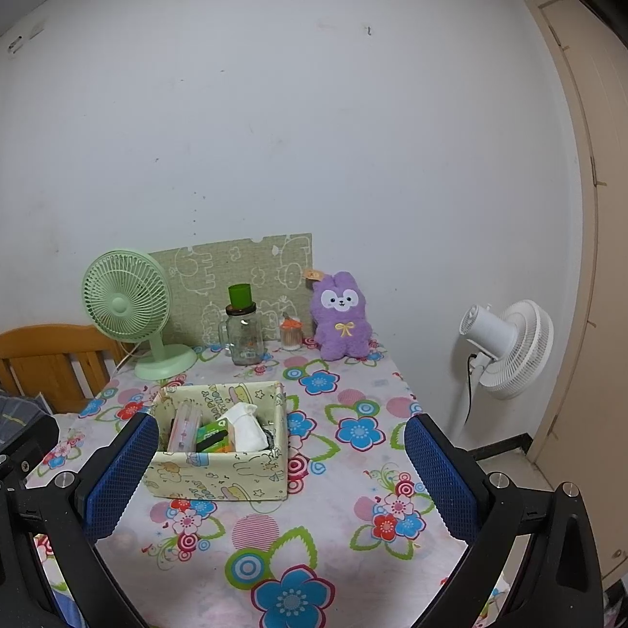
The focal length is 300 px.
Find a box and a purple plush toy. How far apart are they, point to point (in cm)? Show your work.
Box: at (241, 476), depth ≈ 32.8 cm
Purple plush toy: at (337, 306), depth ≈ 69.9 cm
Offset in the image plane ≈ 29.7 cm
Depth offset = 69.9 − 32.8 = 37.1 cm
Straight-line distance = √(offset in the image plane² + depth offset²) = √(29.7² + 37.1²) = 47.5 cm
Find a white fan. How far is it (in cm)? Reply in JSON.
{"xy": [515, 341], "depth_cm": 61.2}
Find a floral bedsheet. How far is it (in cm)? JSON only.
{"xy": [359, 548], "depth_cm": 26.7}
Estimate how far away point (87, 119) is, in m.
0.579
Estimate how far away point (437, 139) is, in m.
0.620
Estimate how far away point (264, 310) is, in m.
0.820
